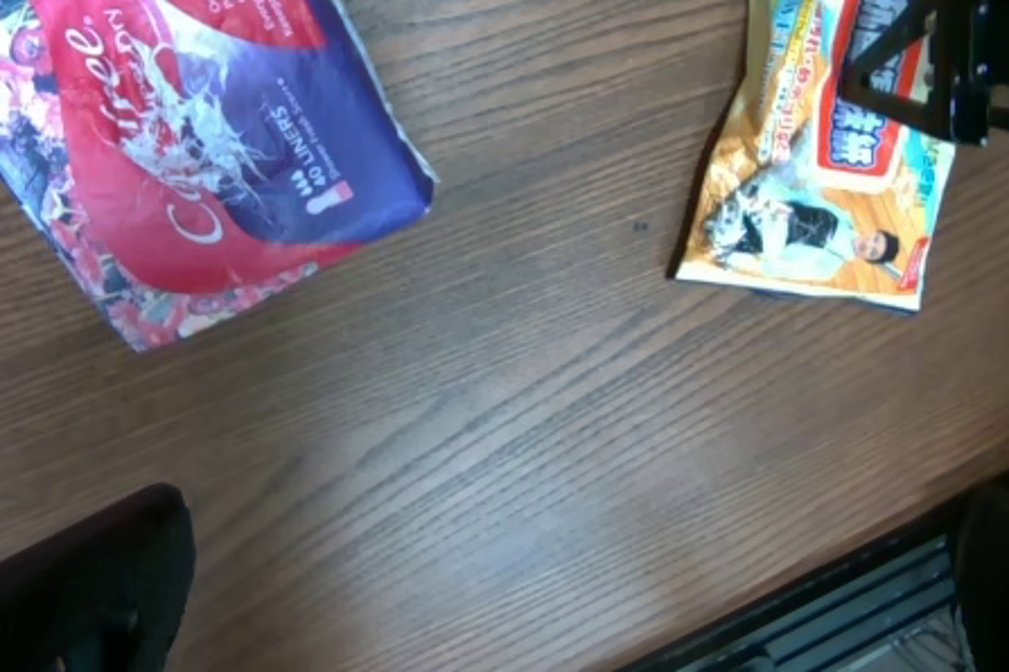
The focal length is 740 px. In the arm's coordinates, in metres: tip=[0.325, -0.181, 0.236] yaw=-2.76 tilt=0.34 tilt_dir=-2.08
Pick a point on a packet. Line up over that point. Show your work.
Packet: pixel (150, 71)
Going straight down, the gripper lands at: (413, 213)
Gap right in the picture ≈ -0.085 m
Gap up in the picture ≈ 0.058 m
Picture right, in the arm's axes = (cos(yaw), sin(yaw)) = (cos(-2.76), sin(-2.76)) = (-0.928, -0.372)
Picture up, in the arm's axes = (-sin(yaw), cos(yaw)) = (0.372, -0.928)
Move = gap right × picture right + gap up × picture up = -0.085 × (-0.928, -0.372) + 0.058 × (0.372, -0.928) = (0.100, -0.022) m
Goal = tip + move = (0.325, -0.181) + (0.100, -0.022) = (0.425, -0.203) m
Length of the move = √(0.100² + (-0.022)²) = 0.102 m
Lined up before the move (within 0.02 m)? 0.102 ≥ 0.02, so no
